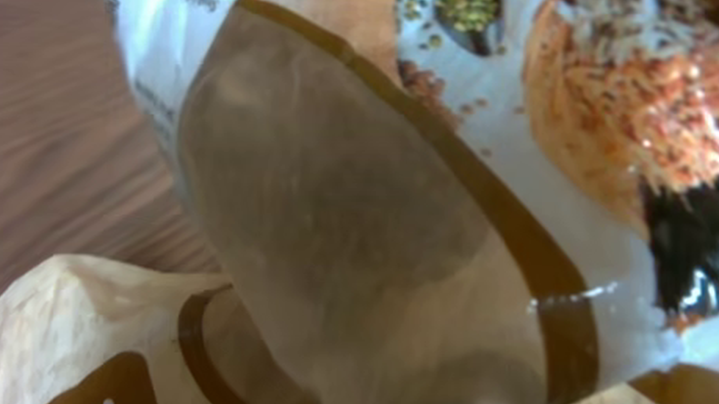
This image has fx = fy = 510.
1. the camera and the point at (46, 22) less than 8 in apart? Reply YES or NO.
NO.
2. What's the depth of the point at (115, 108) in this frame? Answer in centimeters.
Roughly 28 cm.
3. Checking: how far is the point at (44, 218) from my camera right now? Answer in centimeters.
Roughly 28 cm.
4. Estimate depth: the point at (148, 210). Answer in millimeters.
Roughly 282 mm.
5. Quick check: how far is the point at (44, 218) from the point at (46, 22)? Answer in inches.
Roughly 4 in.
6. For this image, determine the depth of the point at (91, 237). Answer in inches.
Roughly 11 in.
